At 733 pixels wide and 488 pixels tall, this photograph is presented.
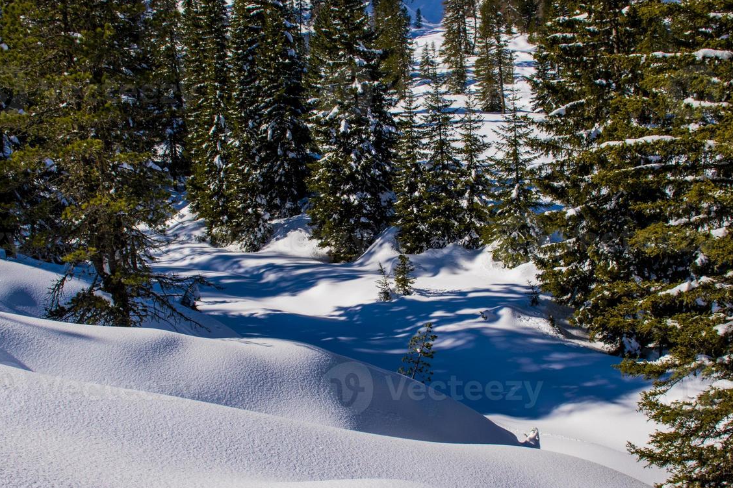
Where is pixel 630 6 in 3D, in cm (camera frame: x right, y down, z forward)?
(625, -562, 1179)

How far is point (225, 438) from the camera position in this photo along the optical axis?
133 inches

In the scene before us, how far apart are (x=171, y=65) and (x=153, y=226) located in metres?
27.7

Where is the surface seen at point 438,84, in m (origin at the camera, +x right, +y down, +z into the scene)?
(3.15, -6.93, 21.92)

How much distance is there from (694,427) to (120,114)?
1139 centimetres

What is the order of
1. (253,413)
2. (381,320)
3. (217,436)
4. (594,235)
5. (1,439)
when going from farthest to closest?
(381,320) > (594,235) > (253,413) > (217,436) > (1,439)

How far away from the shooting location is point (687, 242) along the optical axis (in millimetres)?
6825

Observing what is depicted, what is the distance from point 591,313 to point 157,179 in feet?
35.2

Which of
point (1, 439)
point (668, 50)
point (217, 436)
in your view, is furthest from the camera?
point (668, 50)

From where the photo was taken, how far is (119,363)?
5.02 meters

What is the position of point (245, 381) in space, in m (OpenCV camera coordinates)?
(-1.25, 1.44, 5.24)

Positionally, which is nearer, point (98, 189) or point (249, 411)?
point (249, 411)

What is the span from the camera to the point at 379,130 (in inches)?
951

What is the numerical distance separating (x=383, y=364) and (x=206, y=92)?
2513cm

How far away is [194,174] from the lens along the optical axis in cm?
3408

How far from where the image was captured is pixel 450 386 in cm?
1178

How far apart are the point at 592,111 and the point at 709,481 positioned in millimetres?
9165

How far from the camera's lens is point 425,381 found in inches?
453

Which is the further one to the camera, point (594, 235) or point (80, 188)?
point (594, 235)

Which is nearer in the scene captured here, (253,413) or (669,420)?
(253,413)

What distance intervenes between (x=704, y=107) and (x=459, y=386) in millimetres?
7702

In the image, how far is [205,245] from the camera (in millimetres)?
31650

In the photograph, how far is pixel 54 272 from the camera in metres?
11.7
